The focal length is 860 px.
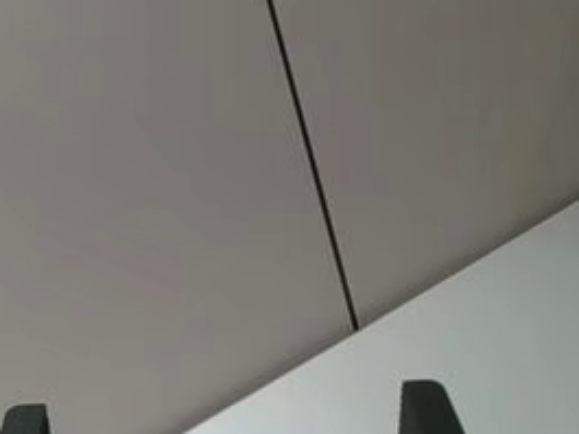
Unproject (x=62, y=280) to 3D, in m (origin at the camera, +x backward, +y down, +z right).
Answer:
(-0.500, 0.037, -0.134)

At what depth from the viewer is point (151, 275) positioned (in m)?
0.532

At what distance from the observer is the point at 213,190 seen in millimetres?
541

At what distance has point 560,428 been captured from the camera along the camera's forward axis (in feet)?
1.635

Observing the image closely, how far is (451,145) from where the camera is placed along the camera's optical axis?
0.640 metres

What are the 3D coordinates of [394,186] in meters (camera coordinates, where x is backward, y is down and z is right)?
(-0.621, -0.023, 0.072)

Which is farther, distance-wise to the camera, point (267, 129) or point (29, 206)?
point (267, 129)

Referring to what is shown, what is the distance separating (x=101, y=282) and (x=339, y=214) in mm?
174

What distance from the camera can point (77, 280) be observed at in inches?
19.90

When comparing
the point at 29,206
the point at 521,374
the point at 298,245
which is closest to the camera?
the point at 29,206

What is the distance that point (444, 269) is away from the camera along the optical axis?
2.180ft

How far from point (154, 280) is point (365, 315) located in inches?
6.73

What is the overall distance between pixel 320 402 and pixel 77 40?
0.268 meters

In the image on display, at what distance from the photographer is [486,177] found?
0.666m

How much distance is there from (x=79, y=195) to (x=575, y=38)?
0.411m

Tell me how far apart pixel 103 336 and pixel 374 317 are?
0.675 ft

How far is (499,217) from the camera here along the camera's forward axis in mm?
684

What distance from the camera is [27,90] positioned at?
46.2 cm

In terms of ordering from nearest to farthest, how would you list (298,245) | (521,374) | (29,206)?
(29,206)
(521,374)
(298,245)

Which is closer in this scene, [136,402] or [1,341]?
[1,341]

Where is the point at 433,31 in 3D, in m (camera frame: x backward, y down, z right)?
(-0.609, -0.130, 0.100)

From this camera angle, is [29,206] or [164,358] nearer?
[29,206]

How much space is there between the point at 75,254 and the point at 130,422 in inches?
4.66
